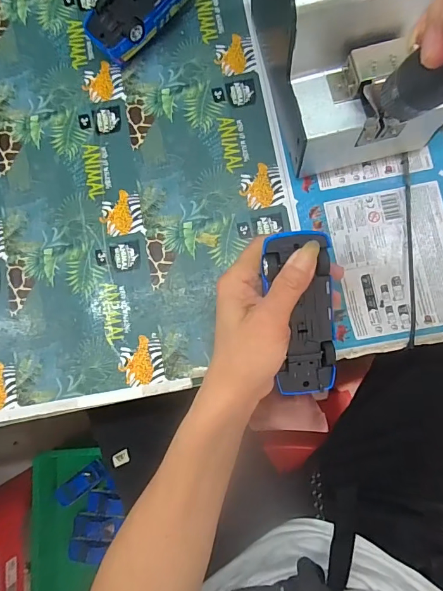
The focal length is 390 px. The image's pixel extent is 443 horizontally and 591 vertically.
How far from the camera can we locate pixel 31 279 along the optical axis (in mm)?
390

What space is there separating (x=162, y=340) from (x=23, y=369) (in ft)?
0.45

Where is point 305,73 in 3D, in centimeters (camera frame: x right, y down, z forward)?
(6.7, -17.5, 29.7)

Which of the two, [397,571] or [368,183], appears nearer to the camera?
[368,183]

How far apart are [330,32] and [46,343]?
36.4 centimetres

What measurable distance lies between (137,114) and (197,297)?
0.20 metres

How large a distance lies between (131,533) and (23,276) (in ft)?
0.83

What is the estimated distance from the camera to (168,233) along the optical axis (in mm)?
380

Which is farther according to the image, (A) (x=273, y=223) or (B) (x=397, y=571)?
(B) (x=397, y=571)

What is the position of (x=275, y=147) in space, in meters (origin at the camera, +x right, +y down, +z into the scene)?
(0.054, -0.147, 0.380)

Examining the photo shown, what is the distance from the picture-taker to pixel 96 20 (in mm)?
368

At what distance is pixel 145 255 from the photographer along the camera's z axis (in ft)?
1.25

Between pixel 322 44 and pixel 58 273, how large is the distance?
12.18 inches

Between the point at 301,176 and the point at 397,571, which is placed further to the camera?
the point at 397,571

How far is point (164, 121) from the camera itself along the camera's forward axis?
0.39 m

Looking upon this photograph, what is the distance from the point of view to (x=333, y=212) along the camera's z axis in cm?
36.9

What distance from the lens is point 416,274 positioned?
1.169ft

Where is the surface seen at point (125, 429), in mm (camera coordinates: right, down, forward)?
(-123, 171, 518)

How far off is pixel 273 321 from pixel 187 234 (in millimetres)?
150

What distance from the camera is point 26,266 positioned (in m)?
0.39

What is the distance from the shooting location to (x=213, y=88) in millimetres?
391
